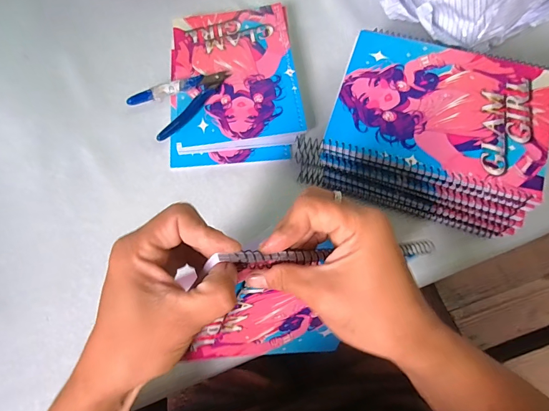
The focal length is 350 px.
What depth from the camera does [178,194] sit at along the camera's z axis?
1.354 ft

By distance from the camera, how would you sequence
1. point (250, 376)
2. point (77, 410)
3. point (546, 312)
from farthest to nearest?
1. point (546, 312)
2. point (250, 376)
3. point (77, 410)

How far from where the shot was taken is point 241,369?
476mm

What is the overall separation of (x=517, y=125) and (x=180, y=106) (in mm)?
354

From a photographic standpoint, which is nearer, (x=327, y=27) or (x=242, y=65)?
(x=242, y=65)

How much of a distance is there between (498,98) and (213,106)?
11.61 inches

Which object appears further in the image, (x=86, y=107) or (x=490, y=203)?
(x=86, y=107)

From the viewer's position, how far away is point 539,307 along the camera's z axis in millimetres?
1011

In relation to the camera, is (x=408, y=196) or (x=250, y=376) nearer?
(x=408, y=196)

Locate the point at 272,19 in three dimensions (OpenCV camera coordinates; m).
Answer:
(-0.006, -0.243, 0.475)

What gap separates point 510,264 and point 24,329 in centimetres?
114.5

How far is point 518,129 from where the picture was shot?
35.7cm

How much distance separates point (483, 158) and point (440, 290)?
2.526 feet

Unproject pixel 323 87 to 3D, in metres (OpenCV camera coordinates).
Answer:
(0.061, -0.151, 0.472)

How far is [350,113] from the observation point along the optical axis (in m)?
0.363

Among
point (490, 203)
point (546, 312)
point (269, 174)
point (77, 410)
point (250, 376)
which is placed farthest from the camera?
point (546, 312)

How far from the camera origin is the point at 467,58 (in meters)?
0.387

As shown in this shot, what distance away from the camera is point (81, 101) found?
1.501 feet

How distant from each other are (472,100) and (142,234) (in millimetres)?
340

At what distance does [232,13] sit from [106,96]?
0.660 ft

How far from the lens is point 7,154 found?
0.419 meters

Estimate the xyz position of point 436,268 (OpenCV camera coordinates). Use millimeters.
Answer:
(176, 71, 407)

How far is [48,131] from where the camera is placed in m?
0.440
